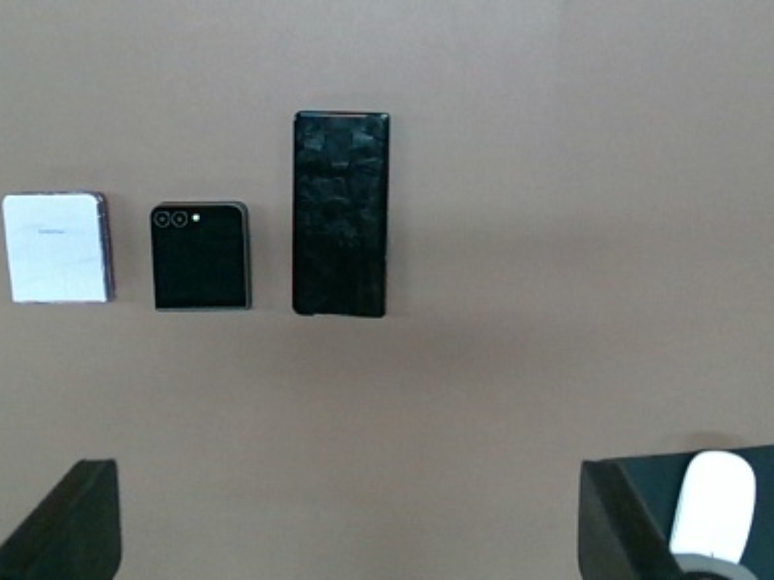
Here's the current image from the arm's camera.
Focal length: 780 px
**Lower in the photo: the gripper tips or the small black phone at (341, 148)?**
the gripper tips

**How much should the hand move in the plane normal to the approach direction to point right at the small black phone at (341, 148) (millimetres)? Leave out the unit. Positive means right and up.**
(-34, 53)

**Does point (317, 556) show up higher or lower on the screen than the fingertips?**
lower

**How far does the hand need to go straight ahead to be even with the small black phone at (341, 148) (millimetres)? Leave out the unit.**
429

